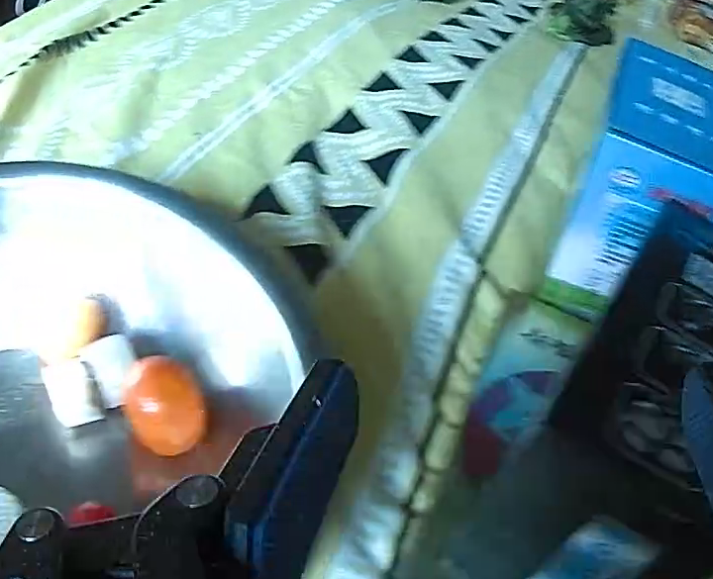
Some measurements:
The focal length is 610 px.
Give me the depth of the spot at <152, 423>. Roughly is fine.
about 27 cm

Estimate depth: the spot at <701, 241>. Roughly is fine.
about 25 cm

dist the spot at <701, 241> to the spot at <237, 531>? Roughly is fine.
about 25 cm

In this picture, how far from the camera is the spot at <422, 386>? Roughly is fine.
about 32 cm

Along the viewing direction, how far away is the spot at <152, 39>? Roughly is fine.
about 57 cm

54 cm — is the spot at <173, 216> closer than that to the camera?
yes

